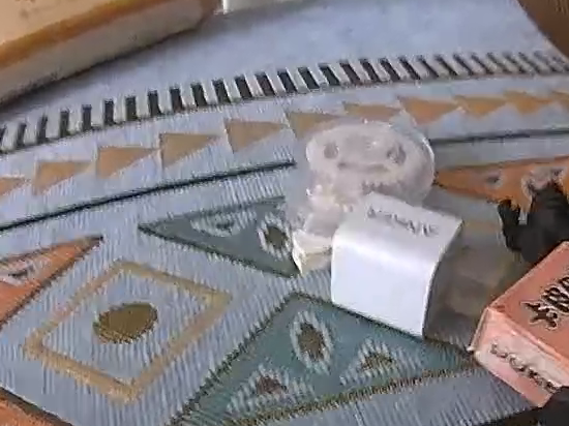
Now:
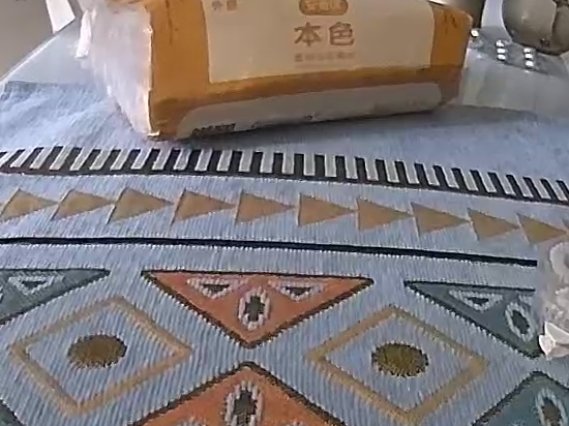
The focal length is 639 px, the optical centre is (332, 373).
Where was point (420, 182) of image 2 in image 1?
[173, 107]
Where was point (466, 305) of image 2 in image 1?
[209, 235]
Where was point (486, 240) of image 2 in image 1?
[243, 151]
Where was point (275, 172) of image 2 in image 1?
[17, 145]
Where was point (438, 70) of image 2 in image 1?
out of view
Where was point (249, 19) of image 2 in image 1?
out of view
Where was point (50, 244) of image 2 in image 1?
out of view
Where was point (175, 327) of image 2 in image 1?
out of view
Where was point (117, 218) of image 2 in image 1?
out of view
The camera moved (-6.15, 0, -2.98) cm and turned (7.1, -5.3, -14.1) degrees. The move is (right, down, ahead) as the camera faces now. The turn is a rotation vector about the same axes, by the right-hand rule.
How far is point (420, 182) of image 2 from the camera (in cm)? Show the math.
Same point in image 1: (173, 107)
Lens distortion: too large to triangulate
Depth by eye ≈ 30.1 cm
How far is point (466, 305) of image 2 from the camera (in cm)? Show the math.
Same point in image 1: (209, 235)
Lens distortion: small
Without the rotation = (209, 235) rotated by (-7.1, 5.3, 14.1) degrees = (297, 299)
Shift in x = 297 - 466 = -169 px
Pixels from centre = 297 - 332 = -35 px
Depth = (focal length · move right - pixels from centre · move ahead) / shift = (639 · (-6.15) - (-35) · (-2.98)) / (-169) = (-3929.85 - 104.3) / (-169) = -4034.15 / (-169) = 23.9 cm
